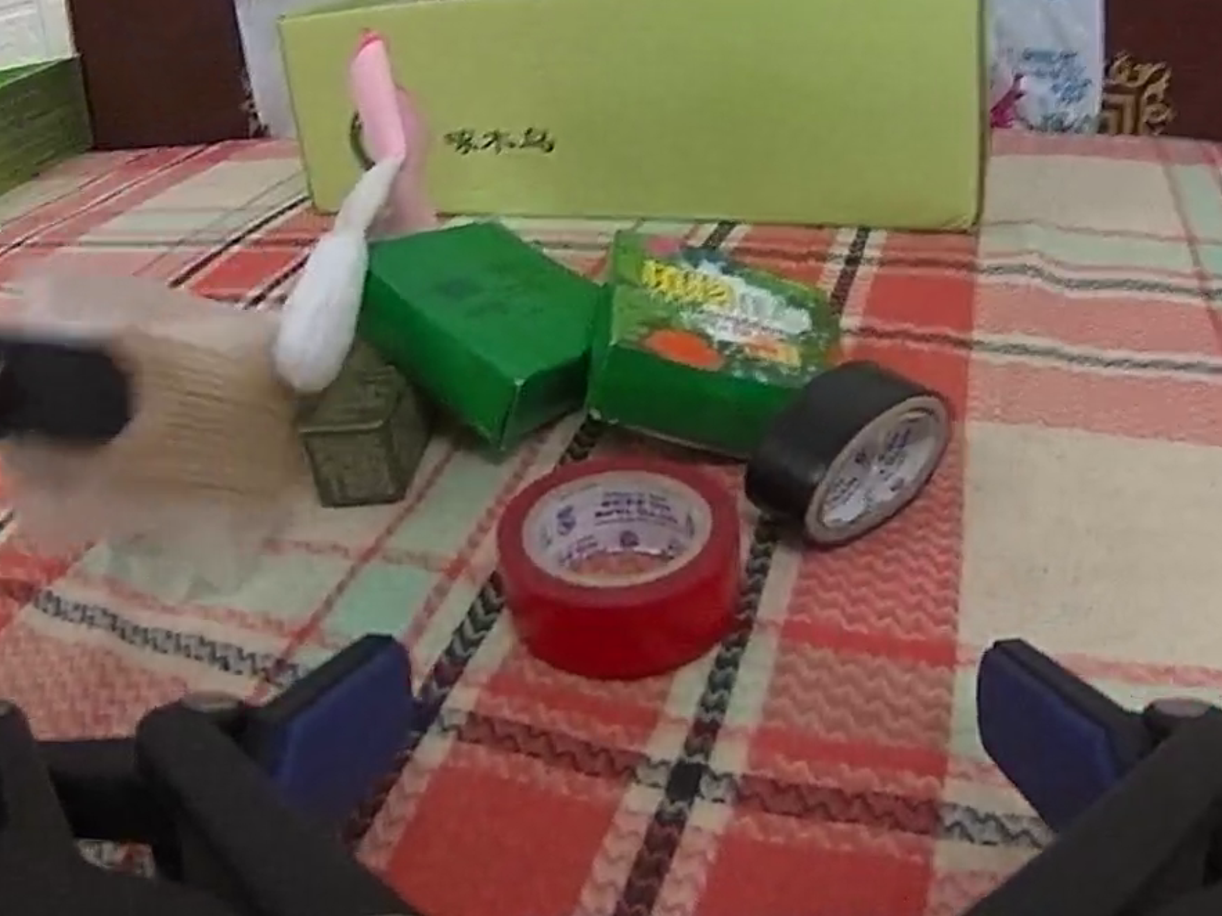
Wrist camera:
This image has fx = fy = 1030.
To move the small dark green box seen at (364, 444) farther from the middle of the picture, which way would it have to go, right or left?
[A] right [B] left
[B] left
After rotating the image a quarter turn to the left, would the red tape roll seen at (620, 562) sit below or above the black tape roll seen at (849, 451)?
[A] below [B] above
[A] below
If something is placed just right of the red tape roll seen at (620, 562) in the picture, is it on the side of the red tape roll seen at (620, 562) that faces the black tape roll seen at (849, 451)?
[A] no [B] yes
[B] yes
